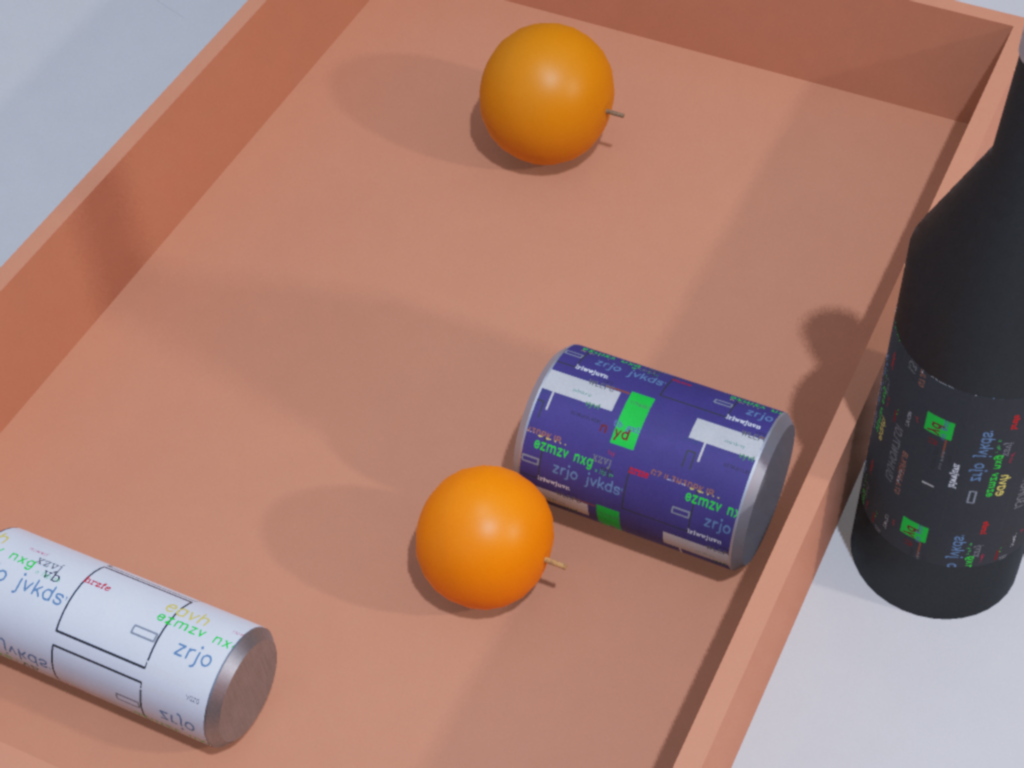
The image puts the point at (979, 68) at a depth of 0.963 metres.
The scene depth at the can at (132, 640) is 0.718 metres.
From the camera's viewpoint, the closer of the point at (66, 535) and the point at (444, 22) is the point at (66, 535).
The range from the camera to the point at (932, 61) is 0.973 metres.
Straight-line distance, the can at (132, 640) to the point at (932, 61): 0.545 metres.
Seen from the camera, the point at (709, 370) lies at a depth of 0.875 metres.
Along the camera's viewing axis, the point at (111, 464) is 0.845 metres out.
